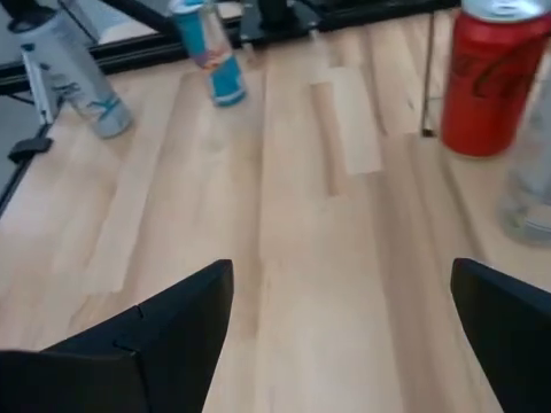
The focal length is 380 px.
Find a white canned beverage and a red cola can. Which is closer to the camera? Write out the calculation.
White canned beverage: pixel (53, 46), depth ~ 41.4 cm
Red cola can: pixel (504, 29), depth ~ 23.7 cm
Depths: 23.7 < 41.4
Closer to the camera: red cola can
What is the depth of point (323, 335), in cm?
30.3
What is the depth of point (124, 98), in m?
0.572
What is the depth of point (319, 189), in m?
0.397
